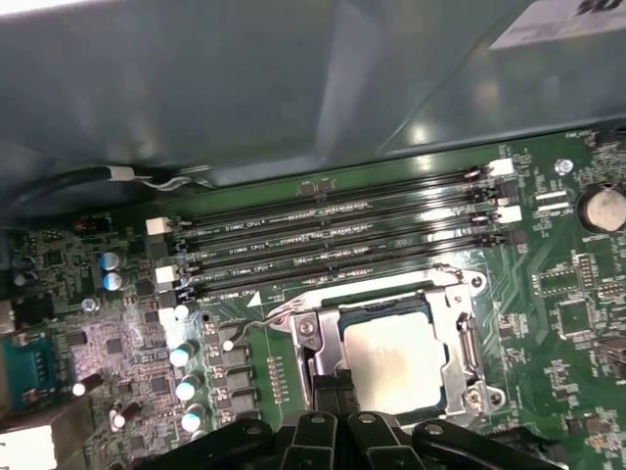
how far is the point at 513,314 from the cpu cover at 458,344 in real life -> 3.2 centimeters
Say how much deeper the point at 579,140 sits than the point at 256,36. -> 12.0 centimeters
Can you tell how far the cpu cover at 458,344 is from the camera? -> 17.5 centimeters
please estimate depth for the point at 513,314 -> 18.3 centimeters
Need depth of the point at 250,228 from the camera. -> 17.6 centimeters
